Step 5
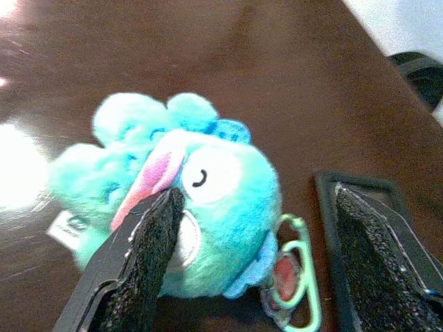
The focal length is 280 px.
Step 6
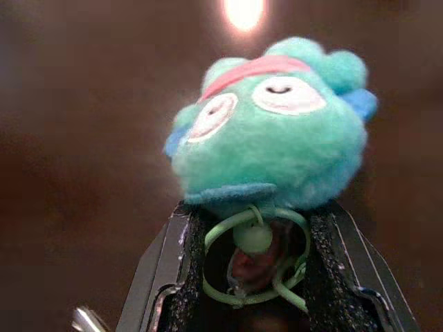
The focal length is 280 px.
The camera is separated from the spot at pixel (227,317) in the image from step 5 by 5.0 inches.
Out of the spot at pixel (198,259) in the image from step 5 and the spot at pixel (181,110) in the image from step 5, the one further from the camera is the spot at pixel (181,110) in the image from step 5.
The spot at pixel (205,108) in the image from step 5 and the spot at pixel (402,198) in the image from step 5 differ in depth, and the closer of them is the spot at pixel (205,108) in the image from step 5.
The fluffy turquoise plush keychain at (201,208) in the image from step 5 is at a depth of 4.2 inches.
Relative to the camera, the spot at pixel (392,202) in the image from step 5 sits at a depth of 7.2 inches.
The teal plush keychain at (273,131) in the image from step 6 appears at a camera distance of 3.1 inches.
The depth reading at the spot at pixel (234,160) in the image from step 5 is 4.5 inches.
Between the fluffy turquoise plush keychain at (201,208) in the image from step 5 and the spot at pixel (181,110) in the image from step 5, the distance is 2.0 inches.
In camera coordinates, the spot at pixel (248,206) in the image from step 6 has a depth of 3.3 inches.
